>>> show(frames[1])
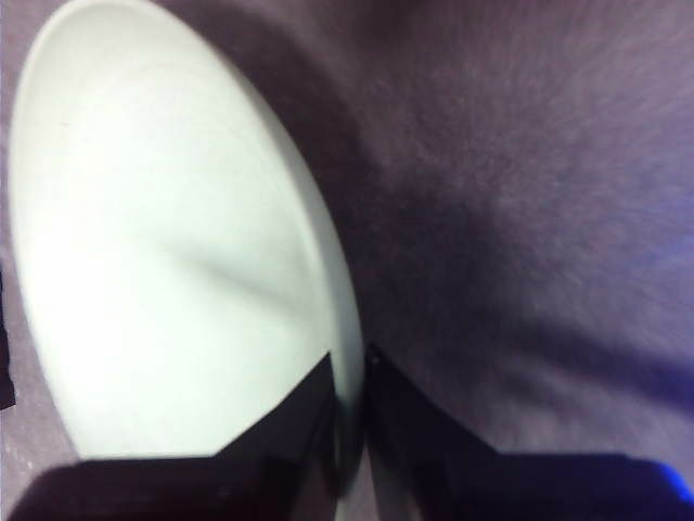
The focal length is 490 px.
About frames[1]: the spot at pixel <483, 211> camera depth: 131 millimeters.
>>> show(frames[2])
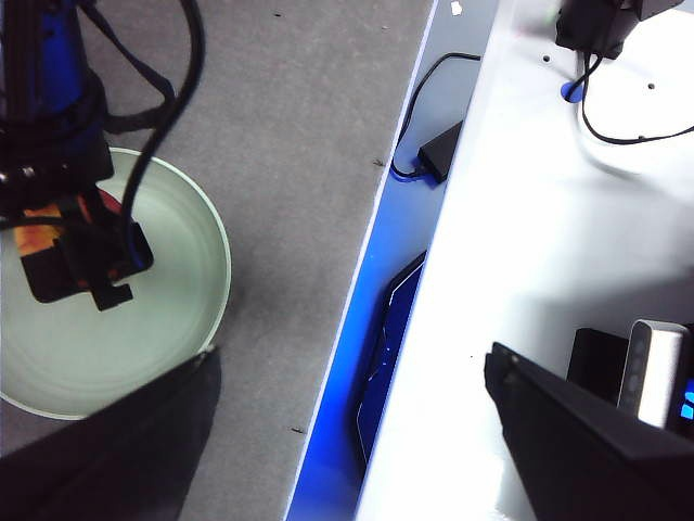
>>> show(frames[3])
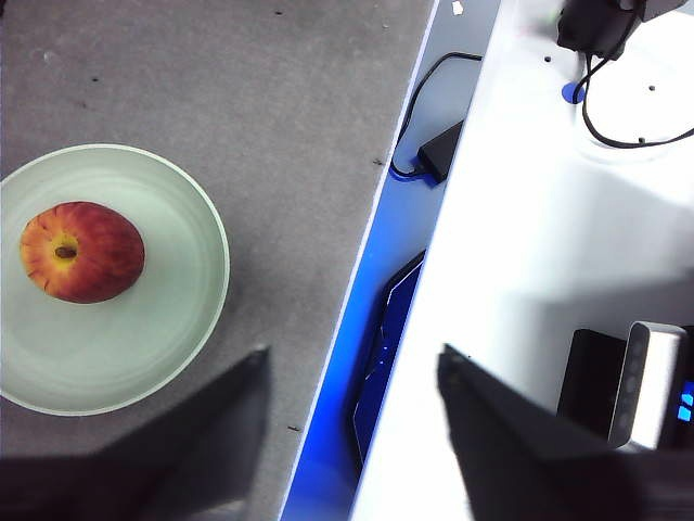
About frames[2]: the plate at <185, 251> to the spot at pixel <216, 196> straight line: 50 millimeters.
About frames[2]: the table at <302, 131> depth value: 408 millimeters.
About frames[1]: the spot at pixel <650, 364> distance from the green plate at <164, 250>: 160 millimeters.
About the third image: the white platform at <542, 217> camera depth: 397 millimeters.
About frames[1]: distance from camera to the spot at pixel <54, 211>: 215 millimeters.
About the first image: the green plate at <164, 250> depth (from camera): 186 millimeters.
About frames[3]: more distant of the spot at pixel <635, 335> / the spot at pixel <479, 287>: The spot at pixel <479, 287>.
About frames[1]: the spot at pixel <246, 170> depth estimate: 152 millimeters.
